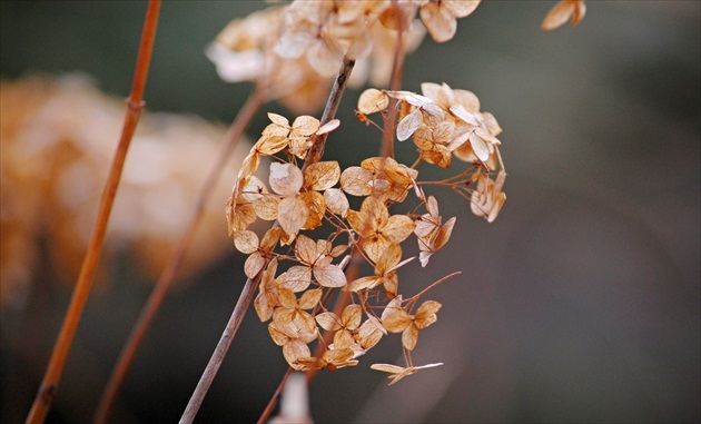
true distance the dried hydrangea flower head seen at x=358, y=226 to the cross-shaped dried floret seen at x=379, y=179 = 0.019 m
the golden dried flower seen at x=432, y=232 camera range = 0.372 m
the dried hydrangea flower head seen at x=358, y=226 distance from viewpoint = 0.355 m
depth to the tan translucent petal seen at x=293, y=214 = 0.345 m
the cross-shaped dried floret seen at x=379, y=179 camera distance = 0.355 m
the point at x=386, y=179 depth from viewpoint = 0.356 m
